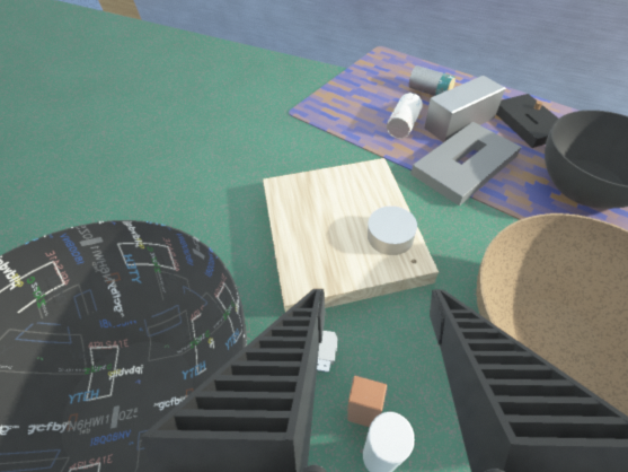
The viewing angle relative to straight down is 38 degrees.
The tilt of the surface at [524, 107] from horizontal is 0 degrees.
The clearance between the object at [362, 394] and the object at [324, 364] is 2.8cm.
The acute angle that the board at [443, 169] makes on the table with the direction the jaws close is 44 degrees.
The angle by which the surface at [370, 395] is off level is 0 degrees.
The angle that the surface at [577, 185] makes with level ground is 76 degrees.
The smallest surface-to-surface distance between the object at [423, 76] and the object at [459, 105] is 3.0cm.
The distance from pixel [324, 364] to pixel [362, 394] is 7.4cm.
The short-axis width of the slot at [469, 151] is 1.5cm.
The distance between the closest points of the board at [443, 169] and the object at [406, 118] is 4.4cm.
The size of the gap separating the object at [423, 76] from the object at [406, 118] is 4.9cm.
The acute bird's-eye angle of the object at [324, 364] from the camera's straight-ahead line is 17 degrees.
